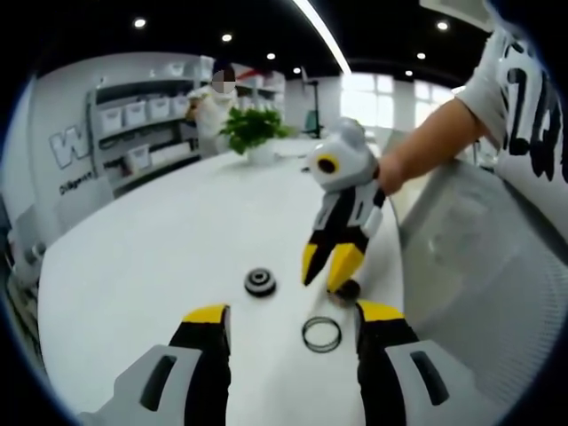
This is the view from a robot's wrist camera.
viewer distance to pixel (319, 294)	23.6 centimetres
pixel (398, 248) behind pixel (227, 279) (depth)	4.0 centimetres
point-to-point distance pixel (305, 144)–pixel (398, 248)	138.6 centimetres
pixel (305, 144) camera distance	151.0 centimetres
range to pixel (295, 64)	375.6 centimetres
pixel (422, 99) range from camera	306.0 centimetres
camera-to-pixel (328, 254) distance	22.5 centimetres
